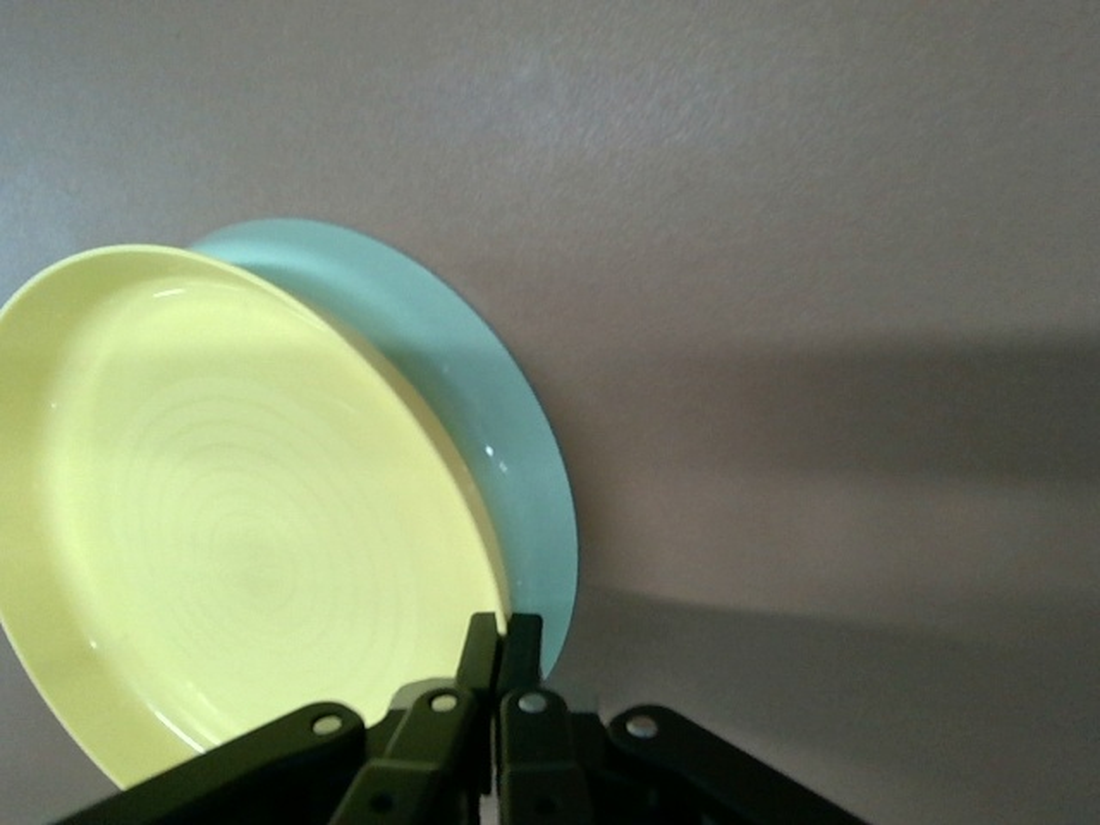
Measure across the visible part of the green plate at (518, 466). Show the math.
Actual size ≈ 12.4 cm
Edge pixels: (283, 218), (576, 569)
Apparent size = √((576 − 283)² + (569 − 218)²) = 457 px
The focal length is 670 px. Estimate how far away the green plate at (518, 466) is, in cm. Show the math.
Distance from the camera = focal length × actual size / apparent size = 670 × 12.4 / 457 = 18.2 cm
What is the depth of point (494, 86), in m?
0.158
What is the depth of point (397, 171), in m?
0.172
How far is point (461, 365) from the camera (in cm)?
17.4
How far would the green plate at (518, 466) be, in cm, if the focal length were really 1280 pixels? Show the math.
Distance from the camera = focal length × actual size / apparent size = 1280 × 12.4 / 457 = 34.7 cm
